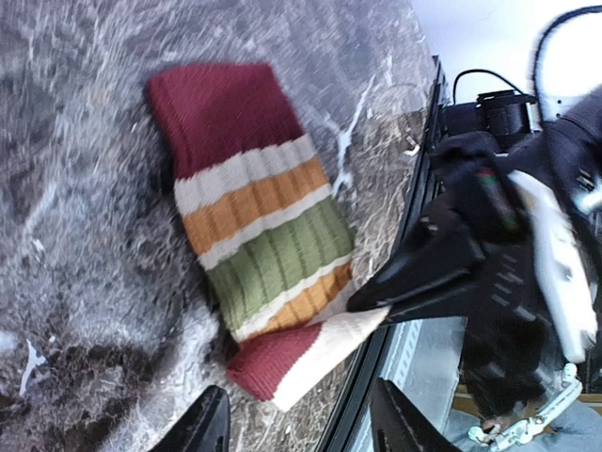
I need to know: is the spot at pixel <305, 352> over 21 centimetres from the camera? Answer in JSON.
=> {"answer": false}
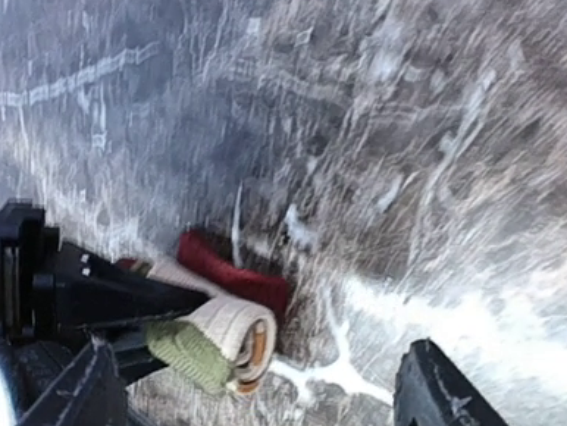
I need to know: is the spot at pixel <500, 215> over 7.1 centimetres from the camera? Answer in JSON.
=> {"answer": true}
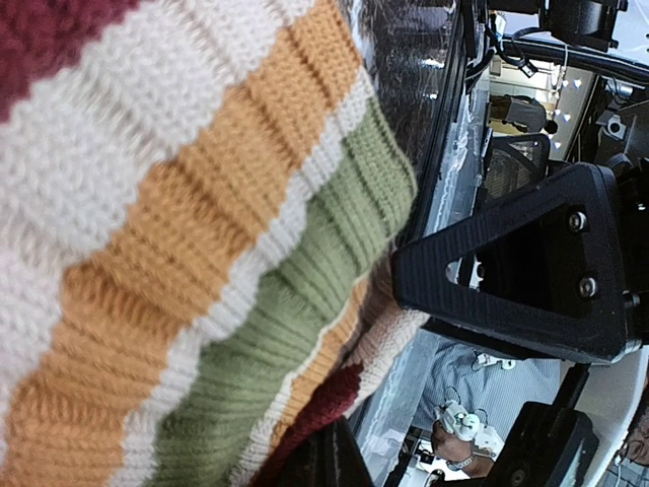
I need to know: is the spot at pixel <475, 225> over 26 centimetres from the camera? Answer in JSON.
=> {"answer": false}
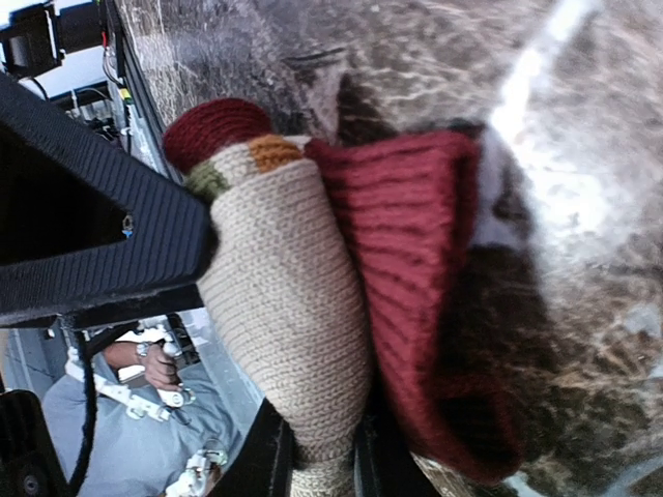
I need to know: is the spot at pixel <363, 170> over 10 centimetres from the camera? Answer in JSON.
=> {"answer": false}
